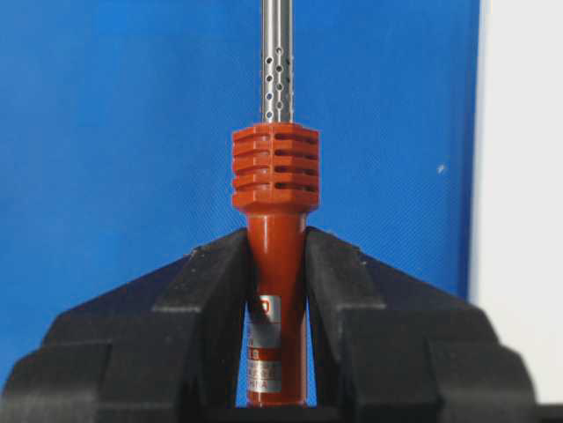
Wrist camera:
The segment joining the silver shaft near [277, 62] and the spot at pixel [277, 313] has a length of 7 centimeters.
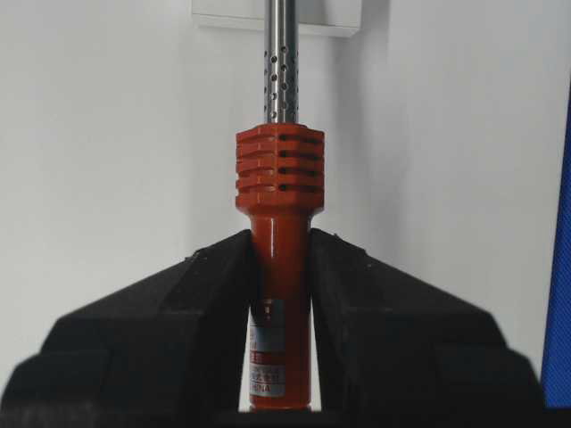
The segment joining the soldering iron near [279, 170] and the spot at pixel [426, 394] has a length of 9 centimeters.
